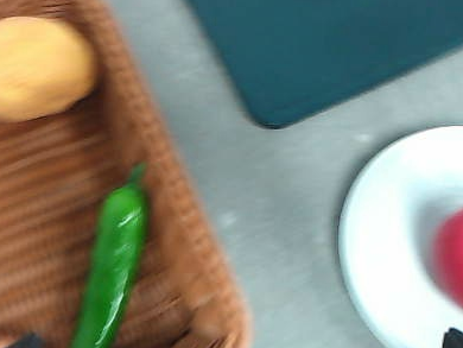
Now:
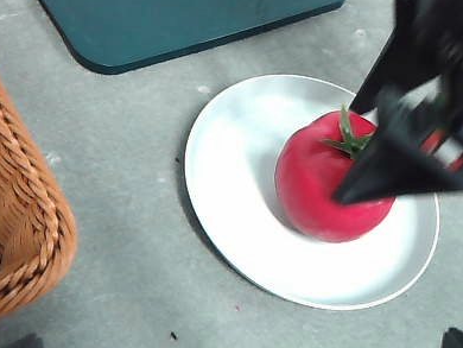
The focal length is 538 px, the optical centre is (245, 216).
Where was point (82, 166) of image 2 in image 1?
[251, 227]
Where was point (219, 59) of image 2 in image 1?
[382, 102]
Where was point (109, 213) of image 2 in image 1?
[274, 273]
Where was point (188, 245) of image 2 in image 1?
[341, 305]
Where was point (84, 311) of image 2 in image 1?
out of view
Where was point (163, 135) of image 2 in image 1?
[323, 192]
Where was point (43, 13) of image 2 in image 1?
[218, 66]
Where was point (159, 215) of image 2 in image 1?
[317, 275]
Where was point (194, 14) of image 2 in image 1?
[360, 52]
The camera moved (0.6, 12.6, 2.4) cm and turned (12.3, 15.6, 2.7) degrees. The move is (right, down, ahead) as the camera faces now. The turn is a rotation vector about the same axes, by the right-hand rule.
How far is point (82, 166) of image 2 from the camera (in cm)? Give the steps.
In image 1: (251, 227)
Lens distortion: small
Corrected for the turn = (251, 227) rotated by (-12.3, -15.6, -2.7) degrees = (102, 351)
Parallax in y = 351 - 166 = 185 px
Pixels from centre = 351 - 216 = 135 px
Depth = (focal length × move down - pixels from centre × move ahead) / parallax = (538 × 12.6 - 135 × 2.4) / 185 = (6778.8 - 324) / 185 = 6454.8 / 185 = 34.9 cm
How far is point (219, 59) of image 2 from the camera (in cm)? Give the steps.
In image 1: (382, 102)
Lens distortion: small
Corrected for the turn = (382, 102) rotated by (-12.3, -15.6, -2.7) degrees = (228, 219)
Parallax in y = 219 - 59 = 160 px
Pixels from centre = 219 - 216 = 3 px
Depth = (focal length × move down - pixels from centre × move ahead) / parallax = (538 × 12.6 - 3 × 2.4) / 160 = (6778.8 - 7.2) / 160 = 6771.6 / 160 = 42.3 cm
